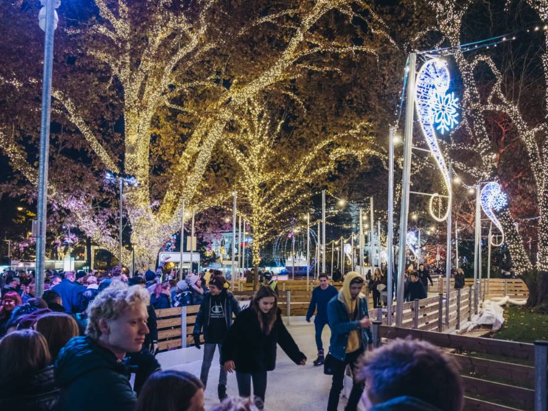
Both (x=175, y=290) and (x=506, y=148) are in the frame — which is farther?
(x=506, y=148)

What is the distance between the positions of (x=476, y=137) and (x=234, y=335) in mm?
21918

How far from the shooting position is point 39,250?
35.6 ft

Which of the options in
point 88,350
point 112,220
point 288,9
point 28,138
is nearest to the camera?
point 88,350

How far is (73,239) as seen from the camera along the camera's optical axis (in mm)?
60984

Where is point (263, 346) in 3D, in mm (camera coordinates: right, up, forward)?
(-125, -1634, 6904)

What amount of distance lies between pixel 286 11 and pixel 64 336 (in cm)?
2038

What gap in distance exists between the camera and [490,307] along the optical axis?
832 inches

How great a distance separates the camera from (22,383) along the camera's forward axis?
3256mm

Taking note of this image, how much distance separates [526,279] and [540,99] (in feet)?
27.9

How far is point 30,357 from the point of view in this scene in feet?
10.8

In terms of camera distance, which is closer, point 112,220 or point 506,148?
point 506,148

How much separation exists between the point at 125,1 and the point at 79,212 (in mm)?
8808

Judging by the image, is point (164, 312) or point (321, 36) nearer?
point (164, 312)

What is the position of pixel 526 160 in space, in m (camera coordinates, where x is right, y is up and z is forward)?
(12.51, 2.25, 29.46)

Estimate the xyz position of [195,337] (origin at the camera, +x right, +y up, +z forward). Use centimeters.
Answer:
(-125, -211, 956)

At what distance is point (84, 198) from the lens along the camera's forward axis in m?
26.3

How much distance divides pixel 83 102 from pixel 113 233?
81.5 ft

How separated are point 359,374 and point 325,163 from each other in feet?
88.1

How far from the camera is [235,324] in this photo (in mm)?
6953

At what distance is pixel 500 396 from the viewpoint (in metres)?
6.49

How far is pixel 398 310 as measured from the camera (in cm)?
1100

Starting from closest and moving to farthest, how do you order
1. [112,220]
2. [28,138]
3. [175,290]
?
[175,290] → [28,138] → [112,220]
